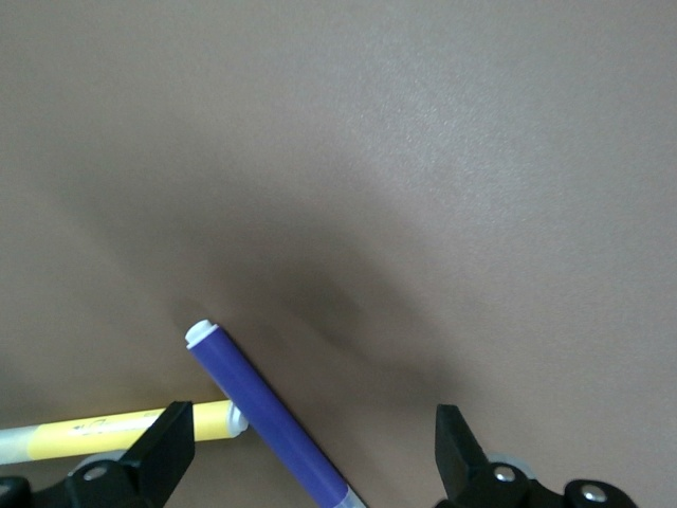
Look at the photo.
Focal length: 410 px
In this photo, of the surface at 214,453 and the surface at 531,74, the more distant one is the surface at 214,453.
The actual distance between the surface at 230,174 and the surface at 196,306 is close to 5.9cm.
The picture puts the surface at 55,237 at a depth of 17.6cm.
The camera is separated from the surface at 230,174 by 16.6cm.
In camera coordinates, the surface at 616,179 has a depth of 15.6cm.
